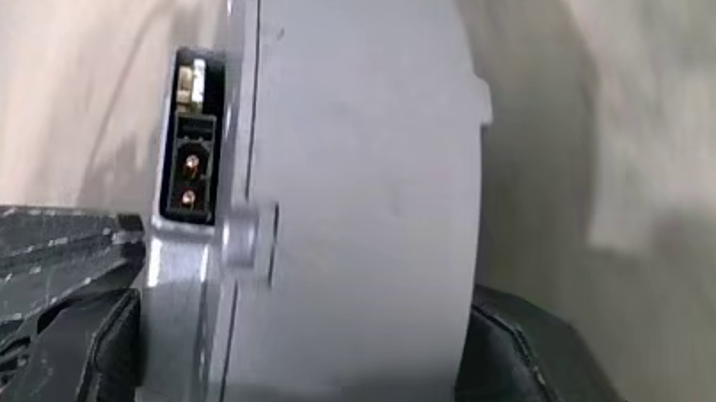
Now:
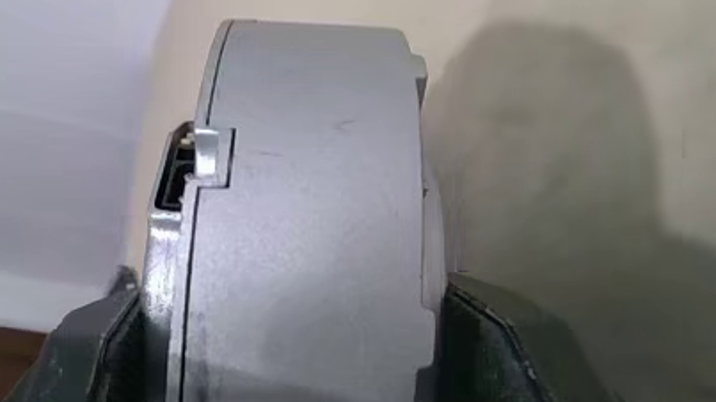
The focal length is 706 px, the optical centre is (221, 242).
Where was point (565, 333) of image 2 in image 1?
on the gripper
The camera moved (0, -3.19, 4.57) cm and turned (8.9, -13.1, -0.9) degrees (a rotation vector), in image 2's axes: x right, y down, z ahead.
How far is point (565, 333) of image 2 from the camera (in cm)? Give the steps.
In image 1: it moves with the camera, so can't triangulate
Estimated depth ≈ 7.5 cm
